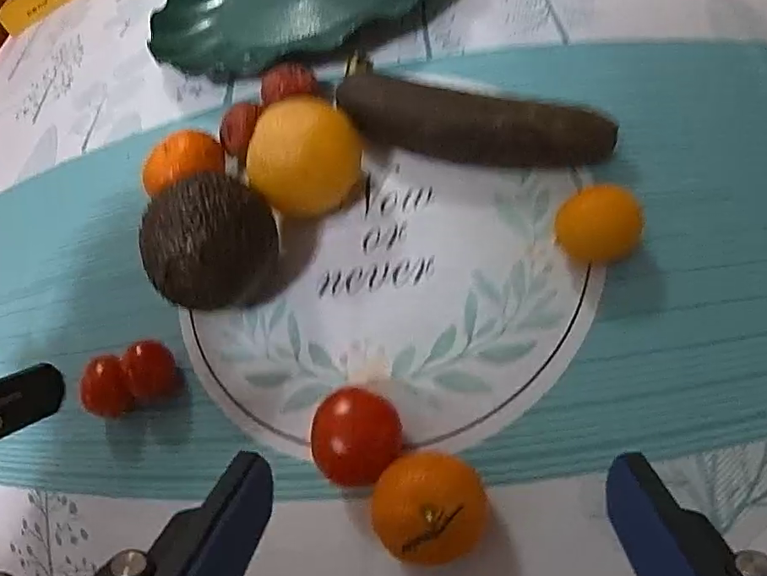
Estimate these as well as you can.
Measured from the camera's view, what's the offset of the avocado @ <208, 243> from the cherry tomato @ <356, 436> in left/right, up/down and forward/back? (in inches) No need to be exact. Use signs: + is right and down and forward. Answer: [-2, -3, 0]
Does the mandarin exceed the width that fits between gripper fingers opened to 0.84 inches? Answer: yes
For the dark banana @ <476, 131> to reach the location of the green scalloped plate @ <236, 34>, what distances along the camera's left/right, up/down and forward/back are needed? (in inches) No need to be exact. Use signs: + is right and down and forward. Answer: [-6, -5, 4]
